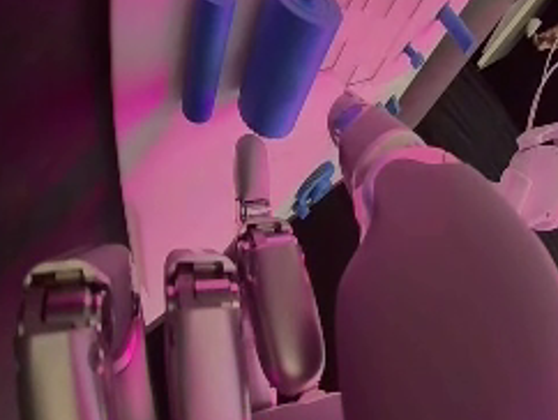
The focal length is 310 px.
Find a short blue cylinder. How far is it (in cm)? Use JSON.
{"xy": [298, 21], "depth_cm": 10.7}
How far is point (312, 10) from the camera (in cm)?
11.0
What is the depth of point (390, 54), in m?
0.252
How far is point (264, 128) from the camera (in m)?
0.145
